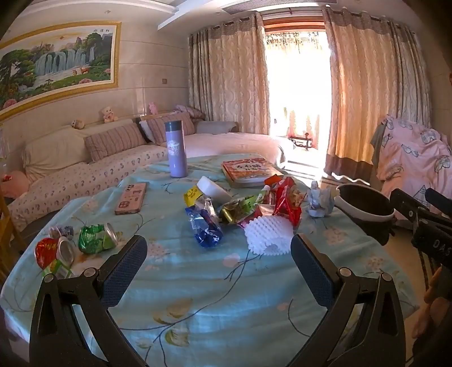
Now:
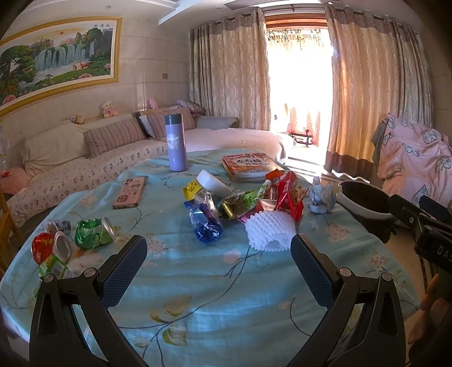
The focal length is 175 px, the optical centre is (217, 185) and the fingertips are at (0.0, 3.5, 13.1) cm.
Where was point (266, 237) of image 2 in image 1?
[265, 241]
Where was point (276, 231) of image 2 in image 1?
[274, 235]
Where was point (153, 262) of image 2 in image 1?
[155, 266]
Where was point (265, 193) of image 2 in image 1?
[264, 199]
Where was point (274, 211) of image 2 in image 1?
[272, 215]
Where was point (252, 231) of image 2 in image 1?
[251, 235]
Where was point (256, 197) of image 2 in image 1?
[255, 203]
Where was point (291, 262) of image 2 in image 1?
[290, 265]
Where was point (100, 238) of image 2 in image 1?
[103, 244]
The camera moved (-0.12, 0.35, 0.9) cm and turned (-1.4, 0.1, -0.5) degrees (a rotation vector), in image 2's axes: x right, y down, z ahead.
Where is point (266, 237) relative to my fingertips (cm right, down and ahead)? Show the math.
In image 1: (265, 241)
Lens distortion: small
With the camera's turn undone = (265, 241) rotated by (1.4, -0.1, 0.5) degrees = (264, 237)
Parallax in x = 264 - 266 = -2 px, too small to triangulate
Depth ~ 24.2 cm
Right of the camera ~ 7.2 cm
Down from the camera ~ 7.6 cm
From the fingertips = (right, down, depth) - fingertips = (7.2, 7.6, 24.2) - (0.0, 3.5, 13.1) = (7.2, 4.1, 11.1) cm
Would the fingertips close on that exact spot? no
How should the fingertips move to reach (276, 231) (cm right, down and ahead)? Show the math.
In image 1: (274, 235)
Lens distortion: small
With the camera's turn undone = (274, 235) rotated by (1.4, -0.1, 0.5) degrees = (273, 231)
Parallax in x = 273 - 276 = -3 px, too small to triangulate
Depth ~ 23.9 cm
Right of the camera ~ 8.5 cm
Down from the camera ~ 6.6 cm
From the fingertips = (right, down, depth) - fingertips = (8.5, 6.6, 23.9) - (0.0, 3.5, 13.1) = (8.5, 3.1, 10.8) cm
Would the fingertips close on that exact spot? no
